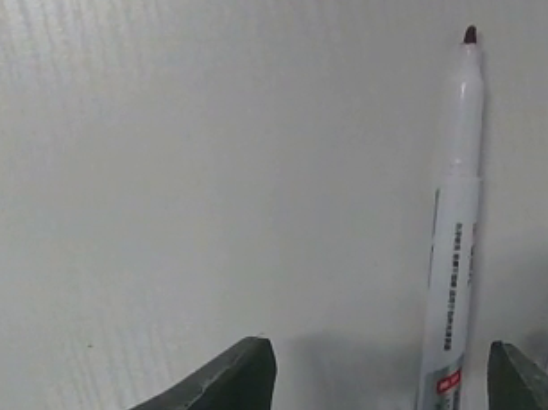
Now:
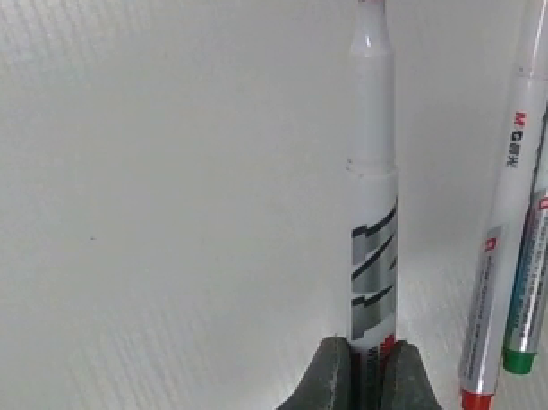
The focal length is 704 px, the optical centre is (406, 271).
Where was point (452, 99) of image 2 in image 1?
[519, 236]
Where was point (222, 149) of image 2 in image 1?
[252, 266]
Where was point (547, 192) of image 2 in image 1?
out of view
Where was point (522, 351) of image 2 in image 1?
out of view
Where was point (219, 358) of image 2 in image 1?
out of view
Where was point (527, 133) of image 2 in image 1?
out of view
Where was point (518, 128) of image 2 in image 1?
out of view
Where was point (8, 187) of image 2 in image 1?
out of view
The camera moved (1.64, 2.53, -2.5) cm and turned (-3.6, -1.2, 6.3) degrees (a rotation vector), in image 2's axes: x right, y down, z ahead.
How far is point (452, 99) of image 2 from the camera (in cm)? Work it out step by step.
In image 1: (519, 236)
Lens distortion: small
Without the rotation = (519, 236) rotated by (3.6, 1.2, -6.3) degrees = (528, 178)
Shift in y = 178 − 99 = 79 px
Pixels from centre = 178 − 271 = -93 px
Depth = (focal length × move down − pixels from centre × move ahead) / shift = (704 × 2.53 − (-93) × (-2.5)) / 79 = (1781.12 − 232.5) / 79 = 1548.62 / 79 = 19.6 cm
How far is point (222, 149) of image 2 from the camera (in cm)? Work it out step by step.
In image 1: (252, 266)
Lens distortion: small
Without the rotation = (252, 266) rotated by (3.6, 1.2, -6.3) degrees = (265, 238)
Shift in y = 238 − 149 = 89 px
Pixels from centre = 238 − 271 = -33 px
Depth = (focal length × move down − pixels from centre × move ahead) / shift = (704 × 2.53 − (-33) × (-2.5)) / 89 = (1781.12 − 82.5) / 89 = 1698.62 / 89 = 19.1 cm
